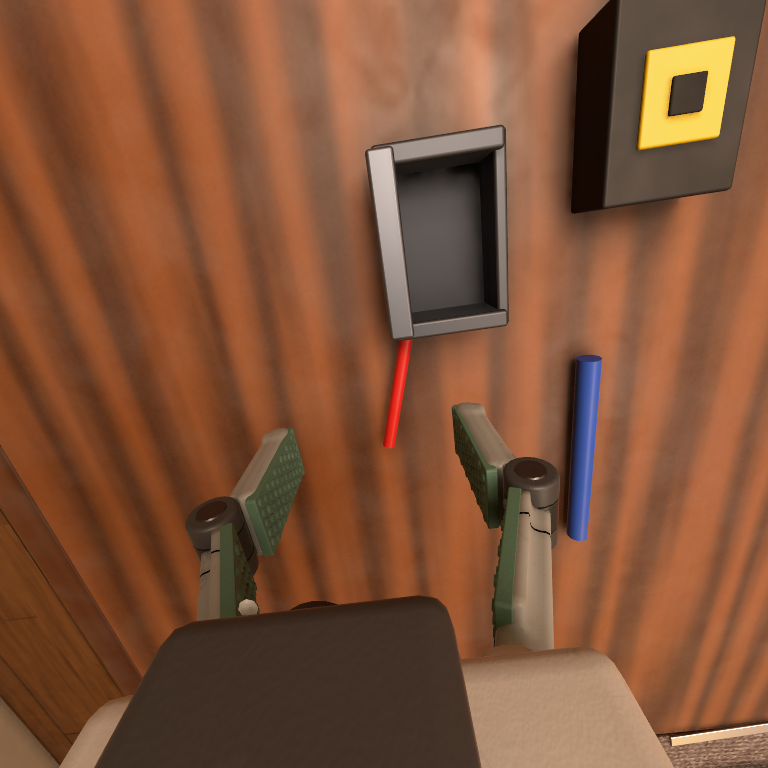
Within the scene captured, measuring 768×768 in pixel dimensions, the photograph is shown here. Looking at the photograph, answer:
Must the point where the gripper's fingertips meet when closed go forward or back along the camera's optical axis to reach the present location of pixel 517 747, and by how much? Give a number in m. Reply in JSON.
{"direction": "back", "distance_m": 0.114}

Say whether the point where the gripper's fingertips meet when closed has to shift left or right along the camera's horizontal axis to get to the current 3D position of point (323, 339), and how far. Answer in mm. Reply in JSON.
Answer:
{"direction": "left", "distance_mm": 39}

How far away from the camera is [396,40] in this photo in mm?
194

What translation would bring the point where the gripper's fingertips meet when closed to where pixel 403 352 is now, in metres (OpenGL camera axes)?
(0.017, 0.050, -0.092)

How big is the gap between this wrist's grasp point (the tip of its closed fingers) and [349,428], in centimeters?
12.6

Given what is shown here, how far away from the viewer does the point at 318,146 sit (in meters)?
0.211

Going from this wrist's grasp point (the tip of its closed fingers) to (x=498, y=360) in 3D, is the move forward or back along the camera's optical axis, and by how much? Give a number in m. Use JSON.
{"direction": "forward", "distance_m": 0.105}

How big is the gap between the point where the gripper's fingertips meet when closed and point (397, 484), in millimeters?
154

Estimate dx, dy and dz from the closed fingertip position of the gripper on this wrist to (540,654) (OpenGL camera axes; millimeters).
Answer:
(26, -10, 105)

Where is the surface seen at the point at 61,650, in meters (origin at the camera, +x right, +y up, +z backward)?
(-1.321, -1.092, -1.473)

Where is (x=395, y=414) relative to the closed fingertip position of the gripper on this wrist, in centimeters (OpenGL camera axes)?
(1.2, 0.6, -11.0)

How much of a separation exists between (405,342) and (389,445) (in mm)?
81

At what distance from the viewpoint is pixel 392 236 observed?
18.7 cm

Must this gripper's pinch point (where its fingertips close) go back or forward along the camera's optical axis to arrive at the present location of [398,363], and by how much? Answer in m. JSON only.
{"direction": "forward", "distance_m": 0.096}

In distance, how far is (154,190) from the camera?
21.8cm

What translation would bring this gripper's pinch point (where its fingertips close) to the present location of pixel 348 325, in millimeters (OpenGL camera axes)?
(-21, 69, -94)

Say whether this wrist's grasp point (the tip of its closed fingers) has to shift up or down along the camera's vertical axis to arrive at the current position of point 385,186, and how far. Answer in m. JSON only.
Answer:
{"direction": "up", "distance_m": 0.126}

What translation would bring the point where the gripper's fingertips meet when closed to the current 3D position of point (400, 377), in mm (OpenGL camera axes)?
(15, 33, -99)
